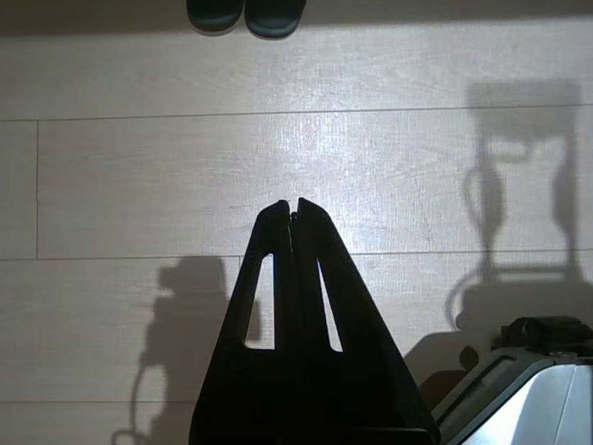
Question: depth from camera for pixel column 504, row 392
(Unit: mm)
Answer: 386

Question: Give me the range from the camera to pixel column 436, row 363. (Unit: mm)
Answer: 622

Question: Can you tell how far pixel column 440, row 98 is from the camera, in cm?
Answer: 64.4

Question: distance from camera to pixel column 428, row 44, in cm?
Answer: 64.8

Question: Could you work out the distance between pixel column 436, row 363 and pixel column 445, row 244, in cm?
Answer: 15.9

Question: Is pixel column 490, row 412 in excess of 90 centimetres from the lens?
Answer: no

